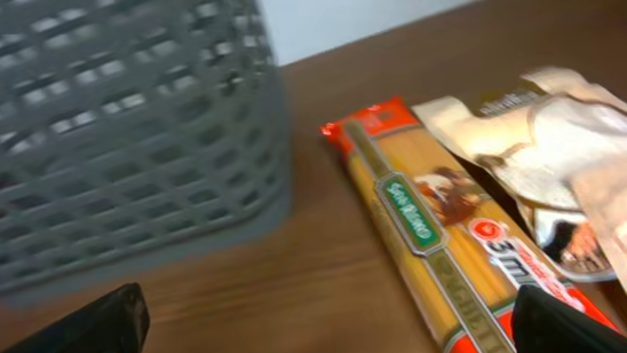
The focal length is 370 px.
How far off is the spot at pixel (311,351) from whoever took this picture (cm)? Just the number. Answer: 25.0
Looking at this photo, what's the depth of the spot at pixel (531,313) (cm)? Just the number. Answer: 8.4
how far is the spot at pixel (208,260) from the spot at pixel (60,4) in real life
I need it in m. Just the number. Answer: 0.226
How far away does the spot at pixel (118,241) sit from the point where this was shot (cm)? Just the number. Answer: 32.7
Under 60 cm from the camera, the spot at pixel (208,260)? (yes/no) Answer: yes
